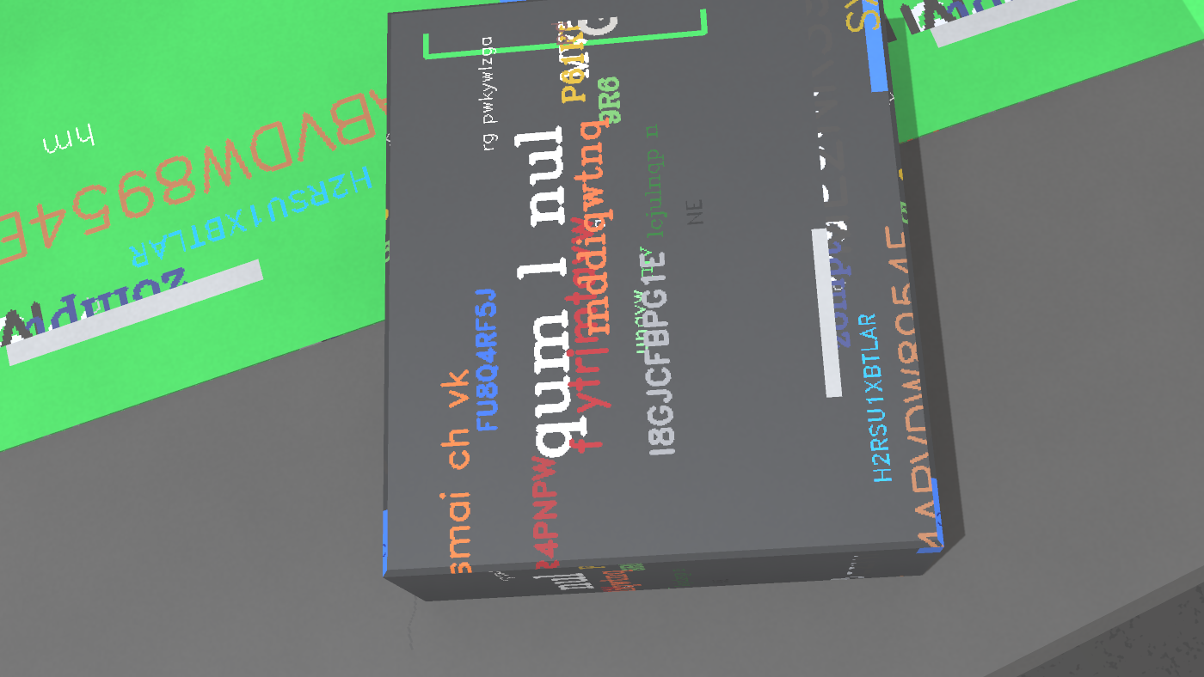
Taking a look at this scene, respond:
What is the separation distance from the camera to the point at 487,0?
238 millimetres

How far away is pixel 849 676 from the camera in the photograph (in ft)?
0.66

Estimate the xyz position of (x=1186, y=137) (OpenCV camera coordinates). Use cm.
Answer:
(9.0, -3.1, 21.9)

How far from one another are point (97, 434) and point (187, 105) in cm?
5.7

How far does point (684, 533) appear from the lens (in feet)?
0.59

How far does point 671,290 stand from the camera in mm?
191

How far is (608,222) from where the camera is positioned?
195 millimetres

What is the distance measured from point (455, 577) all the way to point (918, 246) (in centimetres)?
8.7

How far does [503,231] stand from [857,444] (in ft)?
0.18

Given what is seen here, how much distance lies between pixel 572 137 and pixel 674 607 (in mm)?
69

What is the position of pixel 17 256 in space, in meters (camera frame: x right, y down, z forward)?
(-0.096, -0.013, 0.233)

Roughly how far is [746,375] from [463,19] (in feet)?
0.22

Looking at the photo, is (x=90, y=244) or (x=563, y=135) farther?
(x=90, y=244)

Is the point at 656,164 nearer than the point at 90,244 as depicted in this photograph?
Yes

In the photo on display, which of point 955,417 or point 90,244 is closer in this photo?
point 955,417

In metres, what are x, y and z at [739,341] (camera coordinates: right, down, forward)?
(0.018, 0.000, 0.188)

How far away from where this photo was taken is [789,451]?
0.18 m

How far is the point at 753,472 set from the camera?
182mm

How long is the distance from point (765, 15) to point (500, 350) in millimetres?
61

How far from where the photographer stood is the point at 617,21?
20.4 cm

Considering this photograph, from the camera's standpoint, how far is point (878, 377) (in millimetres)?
185
